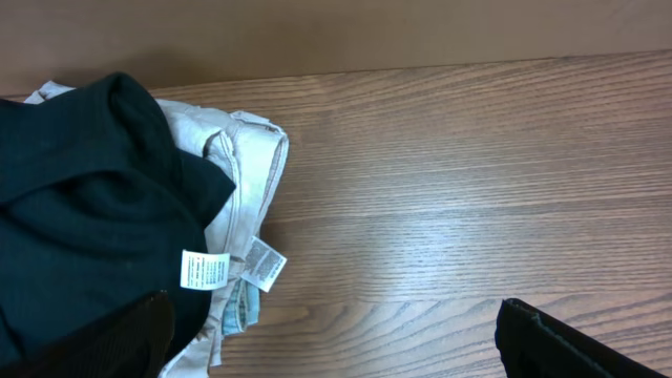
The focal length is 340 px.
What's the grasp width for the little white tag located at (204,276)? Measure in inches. roughly 1.2in
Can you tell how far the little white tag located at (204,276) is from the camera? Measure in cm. 23.6cm from the camera.
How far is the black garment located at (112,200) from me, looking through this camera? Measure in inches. 8.8in or so.
